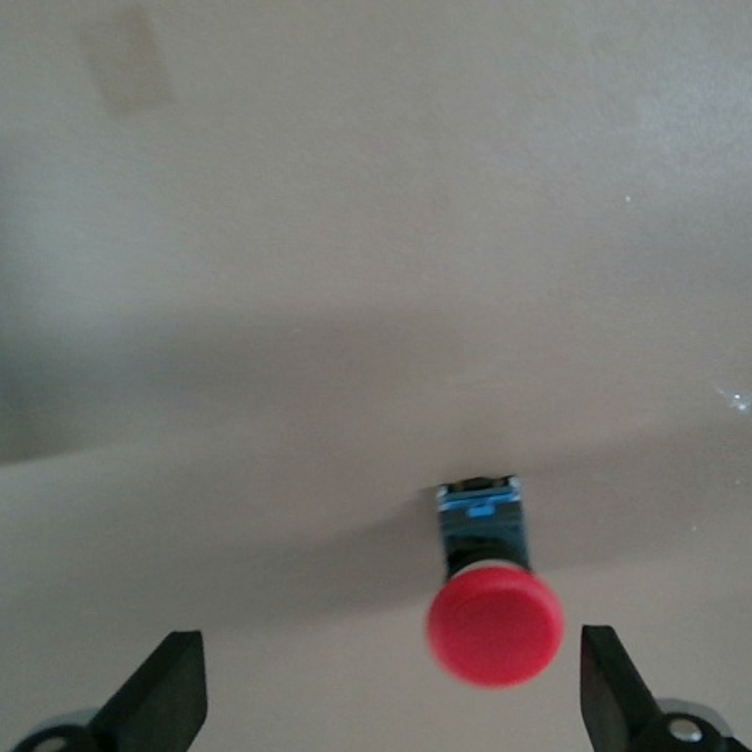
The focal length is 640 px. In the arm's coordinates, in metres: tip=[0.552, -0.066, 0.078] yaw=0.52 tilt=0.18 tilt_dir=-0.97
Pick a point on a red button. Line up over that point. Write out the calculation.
Red button: at (496, 626)
Where the gripper would land: (406, 504)
Gap right in the picture: about 0.029 m
Gap up in the picture: about -0.011 m
Picture right, in the arm's axes = (cos(yaw), sin(yaw)) = (cos(0.52), sin(0.52)) = (0.868, 0.497)
Picture up, in the arm's axes = (-sin(yaw), cos(yaw)) = (-0.497, 0.868)
Move = gap right * picture right + gap up * picture up = 0.029 * (0.868, 0.497) + (-0.011) * (-0.497, 0.868) = (0.031, 0.005) m
Target = tip + move = (0.552, -0.066) + (0.031, 0.005) = (0.583, -0.061) m
Distance to move = sqrt(0.031^2 + 0.005^2) = 0.031 m
Lined up before the move (within 0.02 m)? 0.031 >= 0.02, so no
